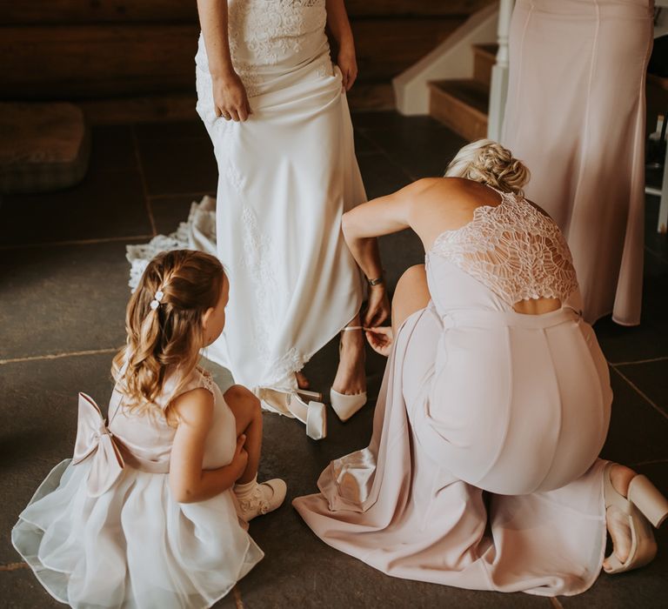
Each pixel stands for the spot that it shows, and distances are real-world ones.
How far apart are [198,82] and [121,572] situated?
4.20ft

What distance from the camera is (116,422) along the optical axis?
171cm

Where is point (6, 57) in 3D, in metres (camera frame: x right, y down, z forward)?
(-1.83, -1.38, 4.55)

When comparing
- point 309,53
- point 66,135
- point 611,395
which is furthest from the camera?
point 66,135

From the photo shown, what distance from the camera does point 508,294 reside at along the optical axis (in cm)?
164

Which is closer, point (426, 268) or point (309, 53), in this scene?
point (426, 268)

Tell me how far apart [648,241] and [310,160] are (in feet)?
6.10

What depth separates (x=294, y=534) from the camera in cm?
191

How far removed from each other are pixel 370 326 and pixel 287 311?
0.83ft

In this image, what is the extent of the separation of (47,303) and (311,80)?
139 centimetres

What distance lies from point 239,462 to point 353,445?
48cm

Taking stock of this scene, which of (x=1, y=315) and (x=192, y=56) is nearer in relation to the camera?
(x=1, y=315)

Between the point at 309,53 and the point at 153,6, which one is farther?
the point at 153,6

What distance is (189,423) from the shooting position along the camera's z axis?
1.66 metres

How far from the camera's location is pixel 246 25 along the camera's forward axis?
6.86ft

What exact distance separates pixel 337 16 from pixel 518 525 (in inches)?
58.3

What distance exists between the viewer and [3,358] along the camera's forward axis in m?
2.61

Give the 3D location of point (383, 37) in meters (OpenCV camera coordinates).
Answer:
(0.30, -1.65, 5.04)

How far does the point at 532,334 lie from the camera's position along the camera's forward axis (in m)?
1.65

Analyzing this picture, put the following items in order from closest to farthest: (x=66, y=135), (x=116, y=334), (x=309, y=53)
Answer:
(x=309, y=53) → (x=116, y=334) → (x=66, y=135)

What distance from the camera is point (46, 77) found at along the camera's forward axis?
475 cm

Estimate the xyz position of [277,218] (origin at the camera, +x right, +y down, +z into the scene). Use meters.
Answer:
(-0.16, -0.24, 2.29)

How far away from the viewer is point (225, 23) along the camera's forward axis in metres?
2.03
